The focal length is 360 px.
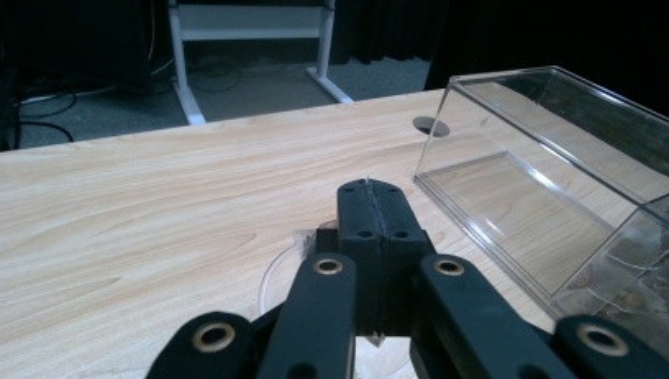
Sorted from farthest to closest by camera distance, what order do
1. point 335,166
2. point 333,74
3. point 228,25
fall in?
point 333,74
point 228,25
point 335,166

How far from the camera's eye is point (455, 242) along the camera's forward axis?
0.31 metres

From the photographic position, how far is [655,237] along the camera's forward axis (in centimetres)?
20.0

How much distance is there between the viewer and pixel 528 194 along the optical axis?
0.854 ft

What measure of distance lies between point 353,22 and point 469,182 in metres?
2.00

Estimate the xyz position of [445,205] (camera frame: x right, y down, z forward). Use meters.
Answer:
(0.104, 0.015, 0.336)

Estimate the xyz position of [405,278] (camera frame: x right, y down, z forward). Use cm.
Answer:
(1.6, 2.0, 8.2)

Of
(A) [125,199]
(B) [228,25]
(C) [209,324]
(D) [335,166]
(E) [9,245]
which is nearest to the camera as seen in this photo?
(C) [209,324]

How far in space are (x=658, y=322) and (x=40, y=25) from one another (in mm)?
1852

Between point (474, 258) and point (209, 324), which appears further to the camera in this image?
point (474, 258)

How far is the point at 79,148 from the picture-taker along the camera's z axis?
32.9cm

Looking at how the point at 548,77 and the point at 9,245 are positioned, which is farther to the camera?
the point at 548,77

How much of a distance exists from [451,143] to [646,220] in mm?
146

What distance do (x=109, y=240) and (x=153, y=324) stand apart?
0.08 m

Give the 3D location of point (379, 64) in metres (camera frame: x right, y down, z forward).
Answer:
(0.287, -0.795, 2.273)

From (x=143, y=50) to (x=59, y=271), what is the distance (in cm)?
135.6

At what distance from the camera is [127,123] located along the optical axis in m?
1.43

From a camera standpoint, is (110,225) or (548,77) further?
(548,77)

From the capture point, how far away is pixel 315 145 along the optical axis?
391 mm

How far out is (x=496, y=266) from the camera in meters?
0.30

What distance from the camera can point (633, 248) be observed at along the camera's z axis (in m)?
0.21

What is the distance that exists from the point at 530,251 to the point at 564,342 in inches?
9.56

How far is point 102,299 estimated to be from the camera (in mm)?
225
